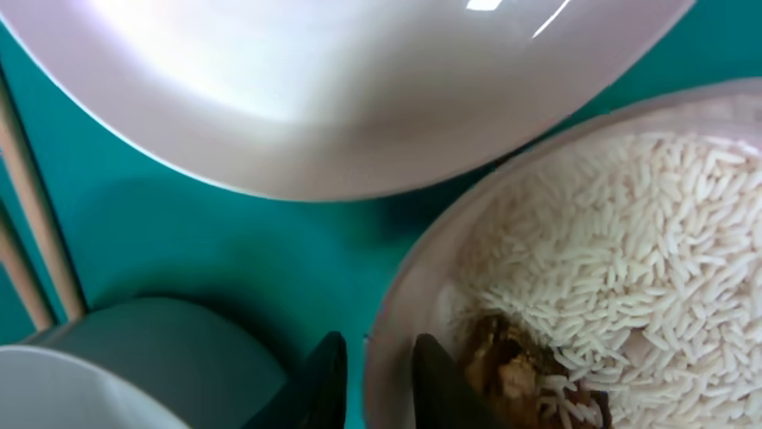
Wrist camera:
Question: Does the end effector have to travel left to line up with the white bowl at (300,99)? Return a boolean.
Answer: true

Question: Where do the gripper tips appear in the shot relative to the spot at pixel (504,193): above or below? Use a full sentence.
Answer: The gripper tips appear below the spot at pixel (504,193) in the shot.

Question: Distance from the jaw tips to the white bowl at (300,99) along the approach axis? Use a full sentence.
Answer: The forward distance from the fingertips along the gripper's axis to the white bowl at (300,99) is 0.042 m.

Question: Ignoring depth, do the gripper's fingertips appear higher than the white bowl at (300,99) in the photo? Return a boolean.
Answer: False.

